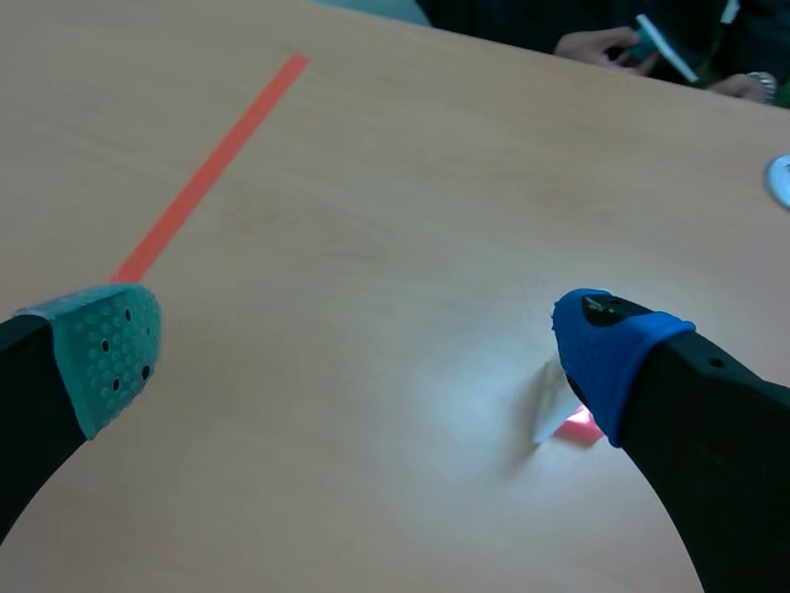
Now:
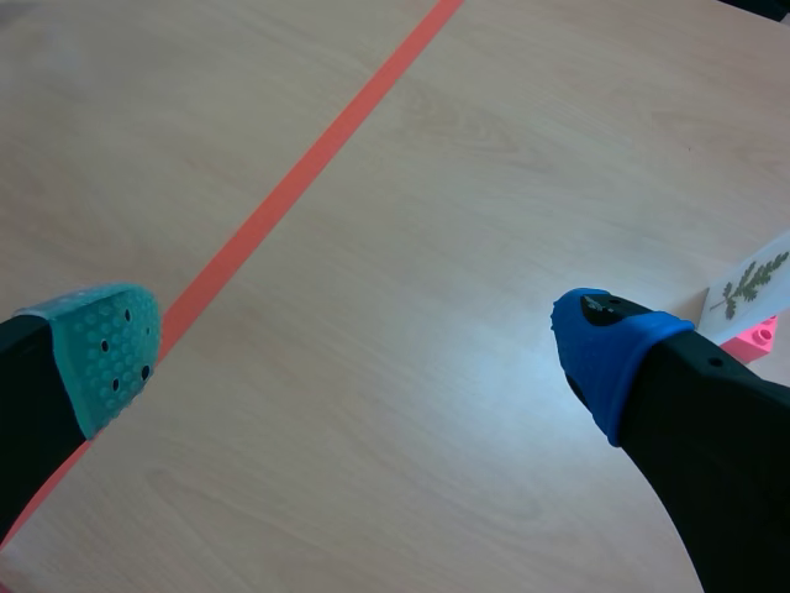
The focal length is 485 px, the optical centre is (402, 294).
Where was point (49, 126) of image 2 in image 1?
out of view
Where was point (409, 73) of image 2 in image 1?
[228, 171]
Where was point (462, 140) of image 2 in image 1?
[281, 235]
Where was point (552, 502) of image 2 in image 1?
out of view
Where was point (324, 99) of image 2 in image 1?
[135, 211]
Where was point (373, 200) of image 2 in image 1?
[182, 318]
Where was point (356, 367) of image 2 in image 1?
[152, 522]
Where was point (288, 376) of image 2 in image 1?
[71, 547]
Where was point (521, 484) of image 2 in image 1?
out of view
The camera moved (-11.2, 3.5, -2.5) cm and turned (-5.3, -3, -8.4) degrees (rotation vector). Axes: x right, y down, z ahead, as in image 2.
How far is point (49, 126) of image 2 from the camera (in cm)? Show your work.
In image 1: out of view, so can't triangulate
Estimated depth ≈ 38.4 cm
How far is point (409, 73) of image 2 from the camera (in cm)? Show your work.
In image 1: (228, 171)
Lens distortion: small
With the camera's turn undone = (228, 171) rotated by (5.3, 3, 8.4) degrees = (275, 102)
Shift in x = 275 - 409 = -134 px
Pixels from centre = 275 - 402 = -127 px
Depth = (focal length · move right - pixels from centre · move ahead) / shift = (485 · (-11.2) - (-127) · (-2.5)) / (-134) = (-5432 - 317.5) / (-134) = -5749.5 / (-134) = 42.9 cm
